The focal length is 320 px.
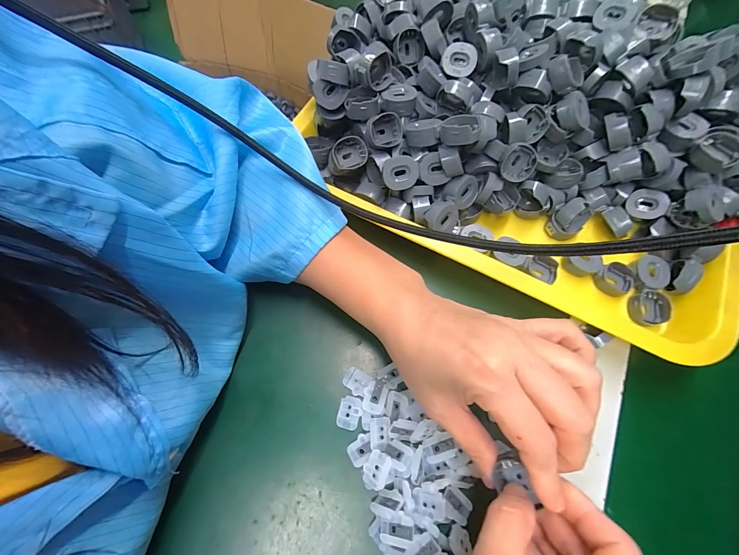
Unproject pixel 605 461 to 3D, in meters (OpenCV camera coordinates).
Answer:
(0.166, 0.129, 0.222)

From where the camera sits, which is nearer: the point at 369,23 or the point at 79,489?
the point at 79,489

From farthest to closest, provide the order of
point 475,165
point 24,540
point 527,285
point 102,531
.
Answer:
point 475,165
point 527,285
point 102,531
point 24,540

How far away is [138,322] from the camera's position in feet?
0.592

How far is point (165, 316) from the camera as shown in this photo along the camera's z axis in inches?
6.08

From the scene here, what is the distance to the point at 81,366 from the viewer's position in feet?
0.479

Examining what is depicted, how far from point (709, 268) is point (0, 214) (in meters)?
0.418

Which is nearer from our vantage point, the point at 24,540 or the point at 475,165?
the point at 24,540

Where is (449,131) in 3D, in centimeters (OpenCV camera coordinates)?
(5.8, -10.7, 23.2)

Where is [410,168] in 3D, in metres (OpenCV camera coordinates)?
(0.032, -0.085, 0.246)

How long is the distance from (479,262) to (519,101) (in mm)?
137

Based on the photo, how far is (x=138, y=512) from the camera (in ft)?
0.573

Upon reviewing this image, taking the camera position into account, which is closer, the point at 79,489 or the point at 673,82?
the point at 79,489

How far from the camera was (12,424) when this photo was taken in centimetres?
12.4

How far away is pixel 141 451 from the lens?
156 millimetres

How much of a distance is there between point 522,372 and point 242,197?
20.4 centimetres

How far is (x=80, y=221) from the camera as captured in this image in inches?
5.00

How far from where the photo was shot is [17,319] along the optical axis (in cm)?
12.7

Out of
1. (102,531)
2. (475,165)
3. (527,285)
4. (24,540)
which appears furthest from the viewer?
(475,165)

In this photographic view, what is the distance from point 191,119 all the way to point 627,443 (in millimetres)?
421

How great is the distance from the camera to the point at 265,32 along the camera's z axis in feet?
2.978

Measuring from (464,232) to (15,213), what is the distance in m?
0.262

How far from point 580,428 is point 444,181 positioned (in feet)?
0.617
